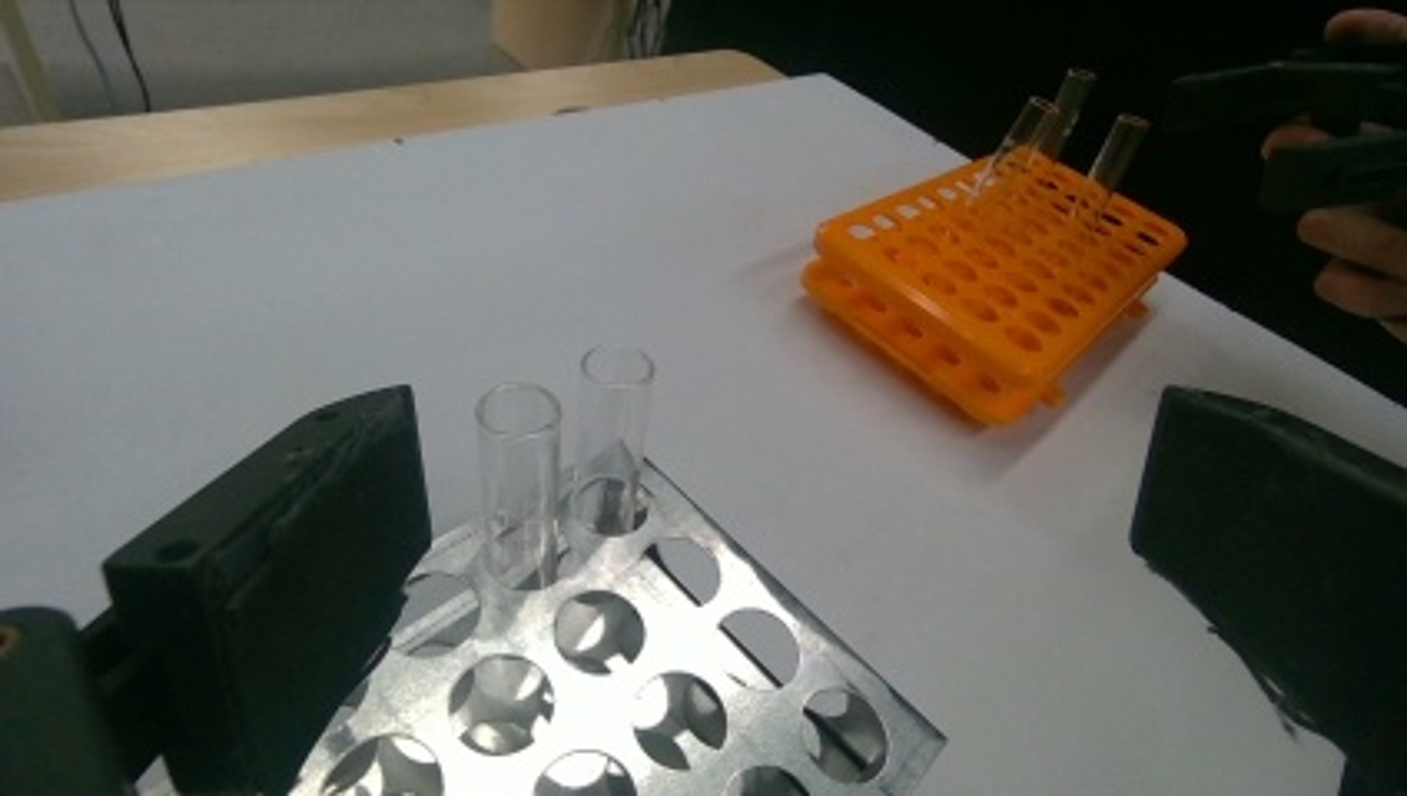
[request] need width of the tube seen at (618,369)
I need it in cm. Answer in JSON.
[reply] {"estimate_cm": 1.3}
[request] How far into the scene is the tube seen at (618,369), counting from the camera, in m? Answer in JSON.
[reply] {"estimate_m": 0.150}
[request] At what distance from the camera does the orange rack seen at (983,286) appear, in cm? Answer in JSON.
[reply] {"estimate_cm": 33.8}
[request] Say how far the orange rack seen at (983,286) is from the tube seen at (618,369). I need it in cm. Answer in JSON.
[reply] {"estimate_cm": 24.4}
